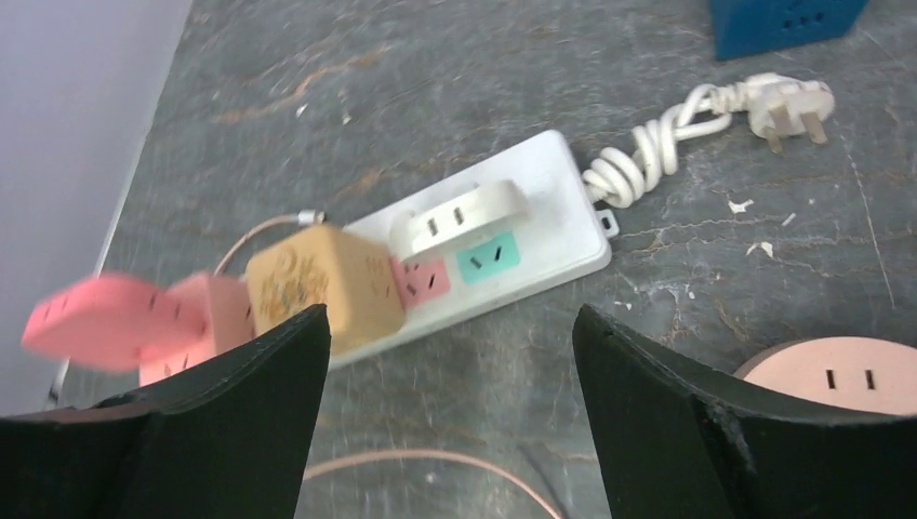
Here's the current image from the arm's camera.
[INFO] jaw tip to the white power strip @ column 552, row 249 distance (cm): 10.9
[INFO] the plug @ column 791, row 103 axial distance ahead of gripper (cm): 11.4
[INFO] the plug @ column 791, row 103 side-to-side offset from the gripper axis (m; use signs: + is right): +0.159
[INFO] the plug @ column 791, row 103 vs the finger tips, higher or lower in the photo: higher
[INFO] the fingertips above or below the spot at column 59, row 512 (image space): above
